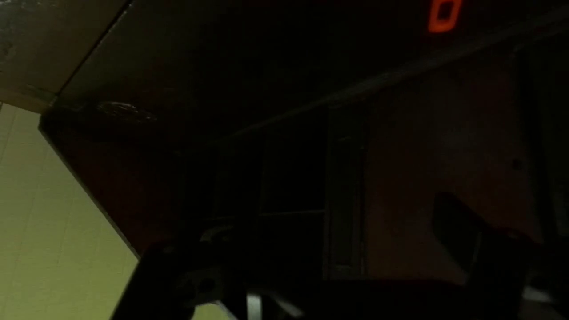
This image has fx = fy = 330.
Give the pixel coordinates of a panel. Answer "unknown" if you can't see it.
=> (x=413, y=178)
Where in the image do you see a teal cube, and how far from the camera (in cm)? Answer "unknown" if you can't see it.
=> unknown
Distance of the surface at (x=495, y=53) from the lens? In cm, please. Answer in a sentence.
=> I'd estimate 28.4 centimeters.
